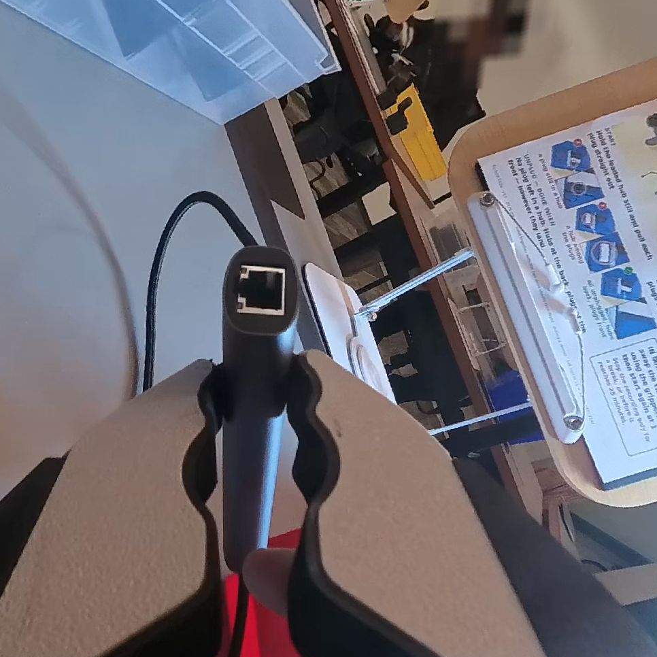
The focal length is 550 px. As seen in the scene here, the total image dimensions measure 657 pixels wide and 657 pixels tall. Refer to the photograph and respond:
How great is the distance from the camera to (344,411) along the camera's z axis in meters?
0.107

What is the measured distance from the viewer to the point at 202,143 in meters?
0.418

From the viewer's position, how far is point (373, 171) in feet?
6.943

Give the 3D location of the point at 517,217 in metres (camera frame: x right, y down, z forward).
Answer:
(0.150, -0.085, 0.492)

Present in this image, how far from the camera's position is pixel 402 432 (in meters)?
0.102

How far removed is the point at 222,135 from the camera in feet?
1.525

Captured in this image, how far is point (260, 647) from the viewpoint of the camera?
0.194 meters

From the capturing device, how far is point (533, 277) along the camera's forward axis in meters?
0.482

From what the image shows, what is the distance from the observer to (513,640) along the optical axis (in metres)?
0.065

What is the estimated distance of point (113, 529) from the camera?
7.4 cm
